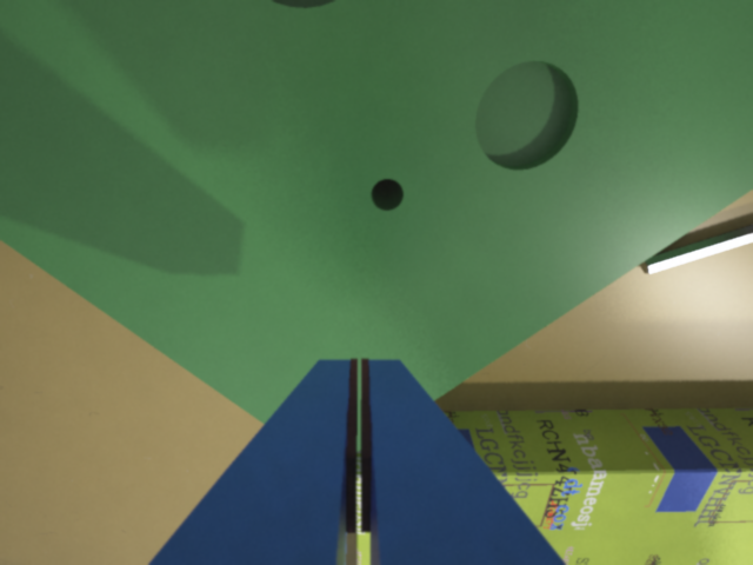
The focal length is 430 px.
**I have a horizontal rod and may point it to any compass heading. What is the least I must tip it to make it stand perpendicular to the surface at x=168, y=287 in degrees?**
90 degrees

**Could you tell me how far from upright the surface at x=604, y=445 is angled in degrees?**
0 degrees

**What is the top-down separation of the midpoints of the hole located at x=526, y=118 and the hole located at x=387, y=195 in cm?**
4 cm

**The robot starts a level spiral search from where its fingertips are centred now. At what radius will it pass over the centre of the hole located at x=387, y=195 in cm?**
4 cm

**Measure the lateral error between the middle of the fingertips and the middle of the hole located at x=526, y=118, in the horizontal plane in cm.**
7 cm

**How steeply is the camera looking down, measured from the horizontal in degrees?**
62 degrees

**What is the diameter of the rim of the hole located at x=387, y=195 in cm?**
1 cm

